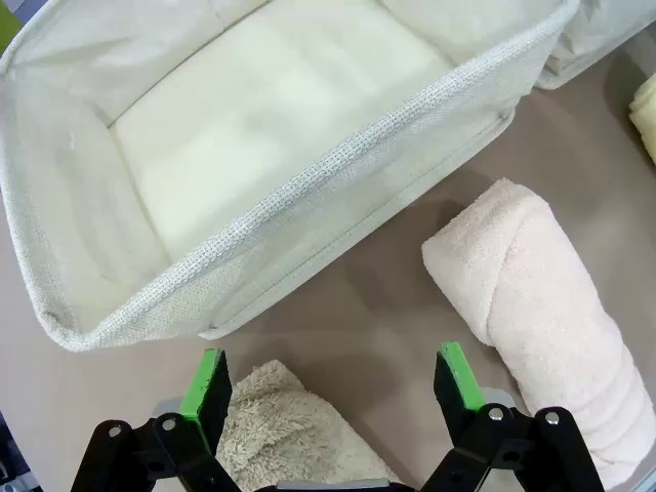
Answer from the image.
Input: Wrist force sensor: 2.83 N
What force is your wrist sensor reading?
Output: 2.83 N
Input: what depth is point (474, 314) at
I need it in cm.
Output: The camera depth at point (474, 314) is 18.7 centimeters.
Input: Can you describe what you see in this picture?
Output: A cream fabric bin sits open and empty on a brownish-grey surface, with a rolled pale pink towel and a beige towel near the green-tipped gripper fingers.
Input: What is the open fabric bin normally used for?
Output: Storing household items
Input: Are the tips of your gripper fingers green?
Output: Yes, both fingertips have green on them.
